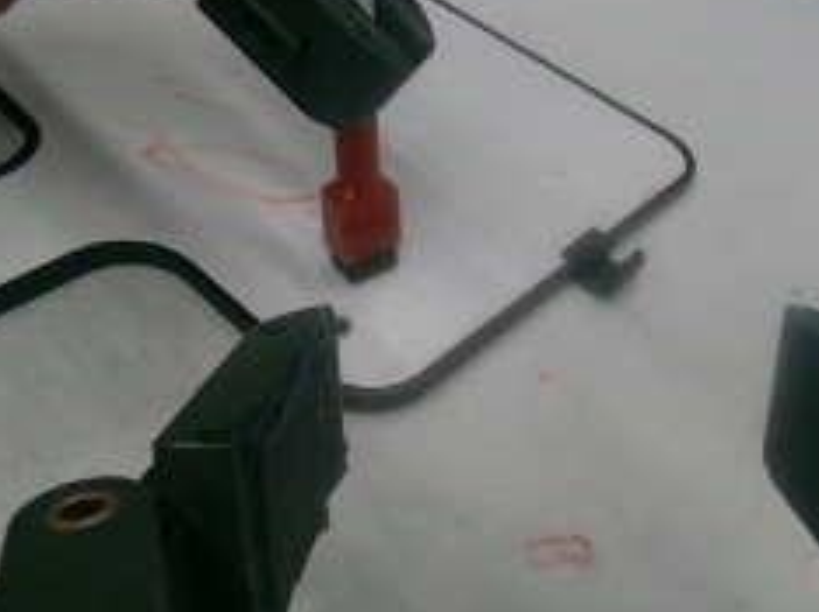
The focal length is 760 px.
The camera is 14.5 cm above the table.
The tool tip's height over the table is 5.8 cm.
